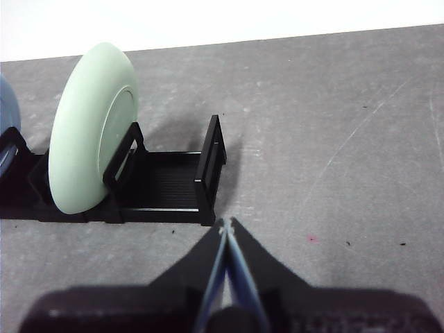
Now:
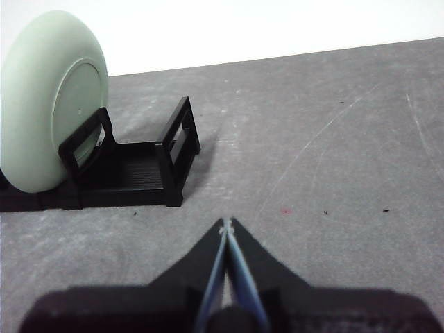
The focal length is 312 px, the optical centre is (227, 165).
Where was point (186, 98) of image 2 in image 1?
[216, 116]
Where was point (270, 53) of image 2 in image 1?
[290, 31]
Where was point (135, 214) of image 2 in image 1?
[173, 232]
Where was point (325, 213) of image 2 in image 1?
[348, 243]
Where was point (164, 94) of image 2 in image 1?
[183, 81]
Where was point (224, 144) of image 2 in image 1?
[249, 154]
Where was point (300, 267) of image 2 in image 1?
hidden
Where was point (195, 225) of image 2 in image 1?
hidden
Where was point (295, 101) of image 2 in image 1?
[317, 102]
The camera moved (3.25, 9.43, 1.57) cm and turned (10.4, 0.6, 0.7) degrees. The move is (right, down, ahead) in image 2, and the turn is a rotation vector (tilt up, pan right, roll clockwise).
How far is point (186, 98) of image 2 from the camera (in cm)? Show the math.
In image 1: (216, 116)
Lens distortion: small
Without the rotation = (216, 116) rotated by (-10.4, -0.6, -0.7) degrees = (213, 173)
Disparity in y = 173 - 98 = 75 px
Pixels from centre = 173 - 165 = 8 px
Depth = (focal length * move down - pixels from centre * move ahead) / disparity = (312 * 9.43 - 8 * 1.57) / 75 = (2942.16 - 12.56) / 75 = 2929.6 / 75 = 39.1 cm
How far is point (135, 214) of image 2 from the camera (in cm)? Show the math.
In image 1: (173, 232)
Lens distortion: small
Without the rotation = (173, 232) rotated by (-10.4, -0.6, -0.7) degrees = (168, 295)
Disparity in y = 295 - 214 = 81 px
Pixels from centre = 295 - 165 = 130 px
Depth = (focal length * move down - pixels from centre * move ahead) / disparity = (312 * 9.43 - 130 * 1.57) / 81 = (2942.16 - 204.1) / 81 = 2738.06 / 81 = 33.8 cm
